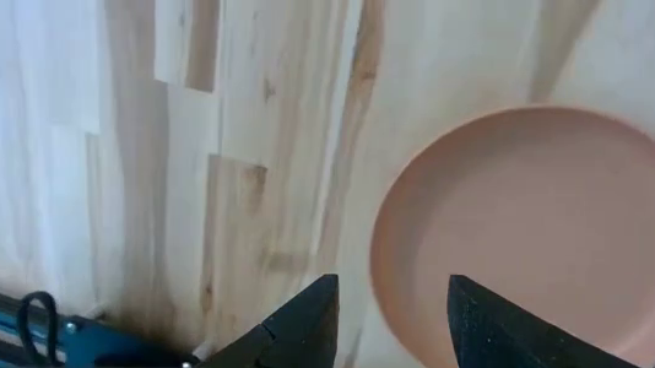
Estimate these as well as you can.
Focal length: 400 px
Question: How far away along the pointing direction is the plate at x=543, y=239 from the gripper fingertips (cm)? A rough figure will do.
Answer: 13

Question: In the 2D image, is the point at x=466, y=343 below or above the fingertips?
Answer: below

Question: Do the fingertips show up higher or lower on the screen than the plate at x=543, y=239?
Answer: lower

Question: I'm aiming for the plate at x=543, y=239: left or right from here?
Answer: right

